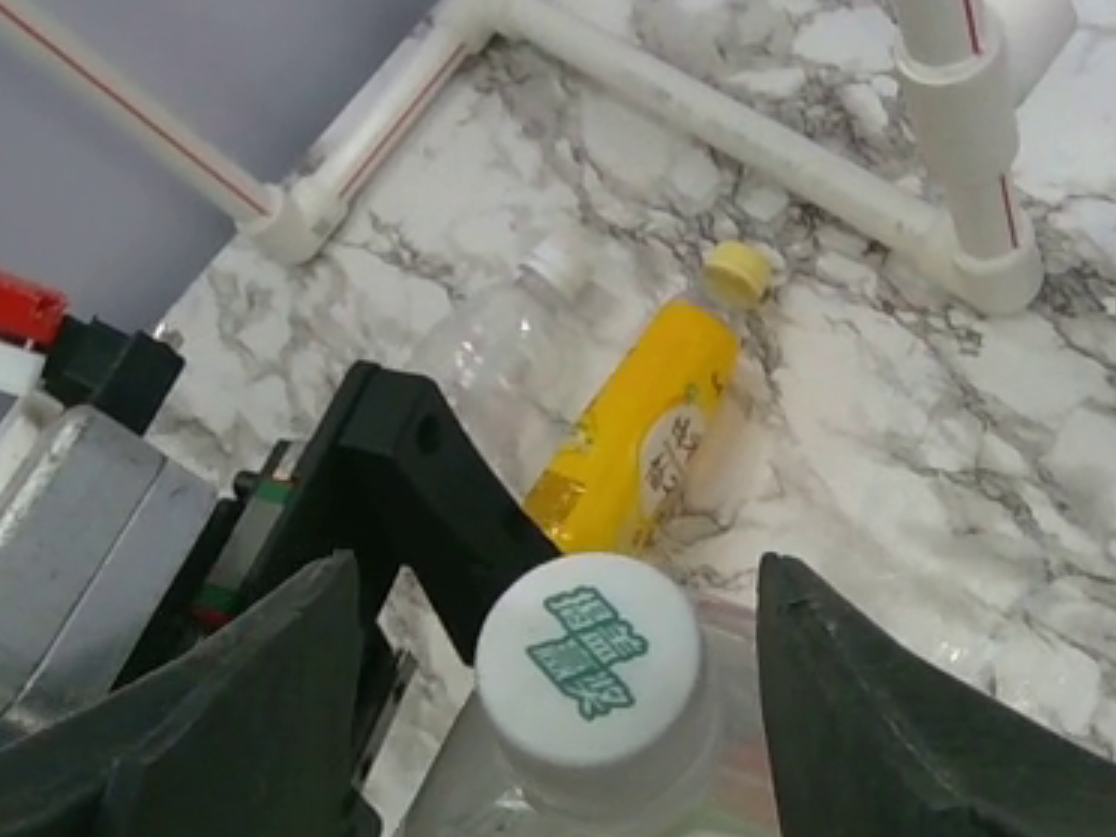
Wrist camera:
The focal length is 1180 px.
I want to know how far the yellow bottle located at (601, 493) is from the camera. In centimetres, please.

48.0

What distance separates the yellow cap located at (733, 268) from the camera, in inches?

21.2

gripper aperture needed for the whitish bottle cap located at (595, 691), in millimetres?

28

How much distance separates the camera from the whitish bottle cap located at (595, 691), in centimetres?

14.4

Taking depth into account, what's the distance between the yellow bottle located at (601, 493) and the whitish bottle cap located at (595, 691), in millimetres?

336

